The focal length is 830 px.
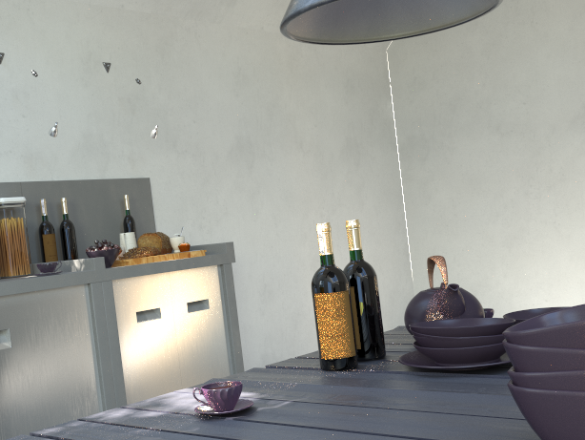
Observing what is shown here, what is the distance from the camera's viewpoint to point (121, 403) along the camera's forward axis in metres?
3.41

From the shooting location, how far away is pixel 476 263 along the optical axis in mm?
5847

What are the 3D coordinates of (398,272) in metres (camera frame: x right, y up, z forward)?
(0.76, -0.38, 6.06)

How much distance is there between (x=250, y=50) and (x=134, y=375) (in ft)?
7.69

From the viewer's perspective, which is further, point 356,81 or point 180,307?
point 356,81

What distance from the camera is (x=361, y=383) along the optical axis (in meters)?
1.77

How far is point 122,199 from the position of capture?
422 cm

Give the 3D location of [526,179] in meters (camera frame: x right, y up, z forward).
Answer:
(1.54, 0.26, 5.58)

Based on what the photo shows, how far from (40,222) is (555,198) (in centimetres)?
330

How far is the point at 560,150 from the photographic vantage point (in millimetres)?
5418

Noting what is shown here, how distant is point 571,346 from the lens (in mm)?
1038

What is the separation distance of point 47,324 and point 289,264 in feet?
7.10

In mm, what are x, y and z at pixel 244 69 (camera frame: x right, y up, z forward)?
(-285, 900, 5017)

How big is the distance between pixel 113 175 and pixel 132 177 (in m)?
0.12

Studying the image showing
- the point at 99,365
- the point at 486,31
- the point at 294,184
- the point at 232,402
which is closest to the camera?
the point at 232,402

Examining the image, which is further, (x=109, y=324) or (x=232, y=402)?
(x=109, y=324)

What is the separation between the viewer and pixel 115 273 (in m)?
3.45

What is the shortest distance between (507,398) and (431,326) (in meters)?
0.46

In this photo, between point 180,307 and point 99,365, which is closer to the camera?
point 99,365

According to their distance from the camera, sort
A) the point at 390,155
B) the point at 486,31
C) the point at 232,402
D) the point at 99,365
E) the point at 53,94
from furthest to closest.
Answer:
the point at 390,155
the point at 486,31
the point at 53,94
the point at 99,365
the point at 232,402

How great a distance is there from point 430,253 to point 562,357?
5084 millimetres

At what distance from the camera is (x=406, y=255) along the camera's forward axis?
616 centimetres

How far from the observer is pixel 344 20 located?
1.81m
